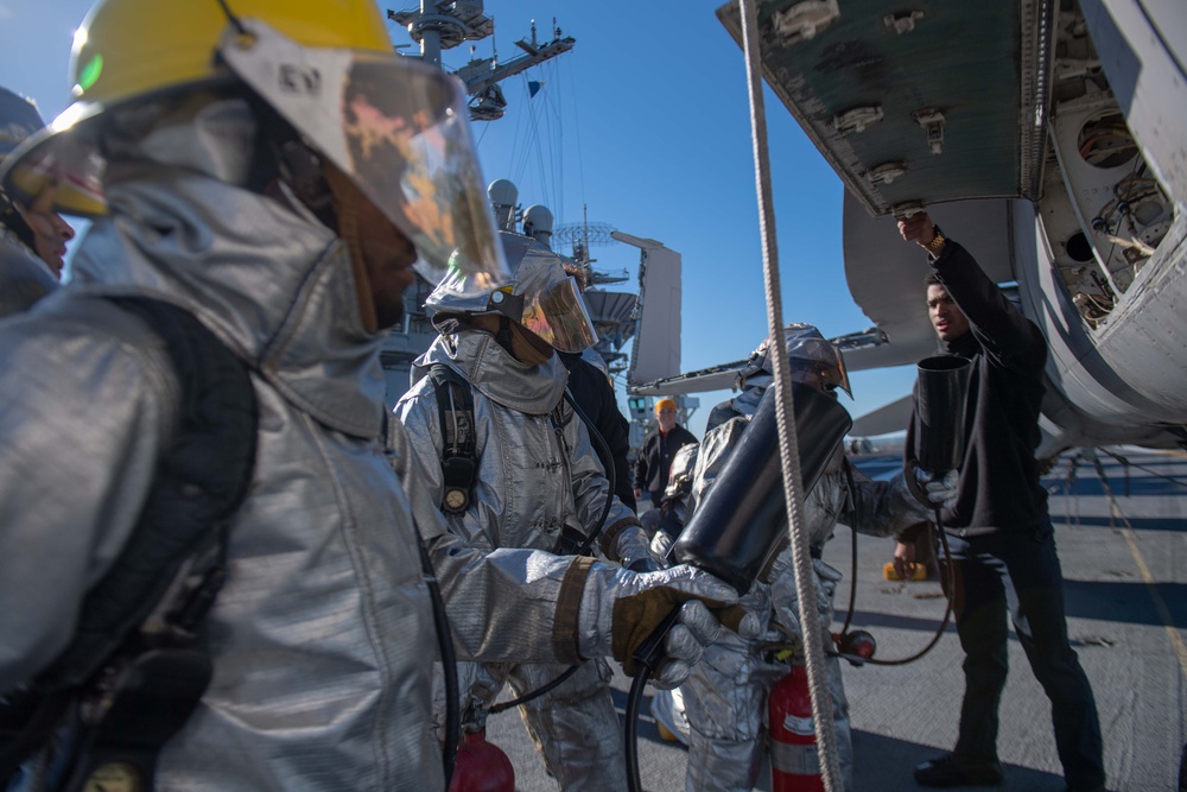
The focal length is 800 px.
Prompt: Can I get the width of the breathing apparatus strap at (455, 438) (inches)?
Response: 2.4

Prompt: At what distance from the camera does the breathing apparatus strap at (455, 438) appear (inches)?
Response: 59.6

